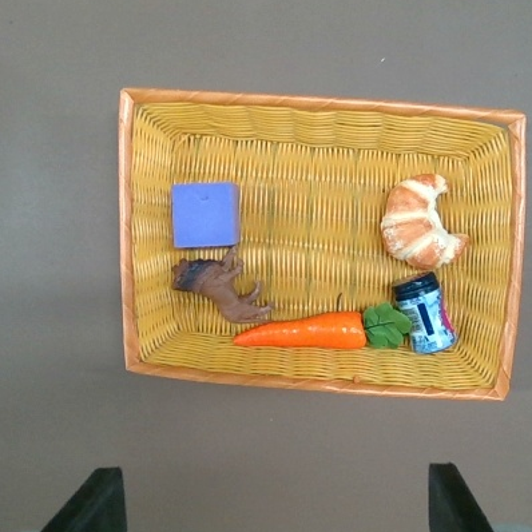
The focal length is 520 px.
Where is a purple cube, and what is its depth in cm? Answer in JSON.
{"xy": [205, 207], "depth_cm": 50.5}
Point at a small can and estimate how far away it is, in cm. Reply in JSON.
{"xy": [419, 294], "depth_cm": 52.4}
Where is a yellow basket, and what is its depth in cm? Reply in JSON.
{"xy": [314, 165], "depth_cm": 55.6}
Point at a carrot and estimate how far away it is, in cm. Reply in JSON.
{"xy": [338, 329], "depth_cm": 54.4}
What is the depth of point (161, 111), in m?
0.504
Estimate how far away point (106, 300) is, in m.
0.583
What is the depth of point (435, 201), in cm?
53.1
